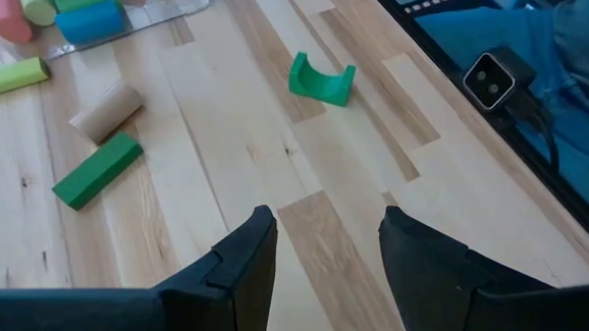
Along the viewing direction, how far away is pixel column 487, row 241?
0.271 meters

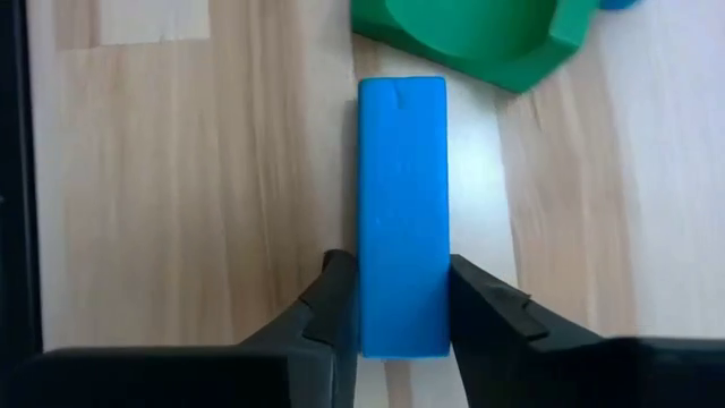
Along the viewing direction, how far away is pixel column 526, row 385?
0.062 meters

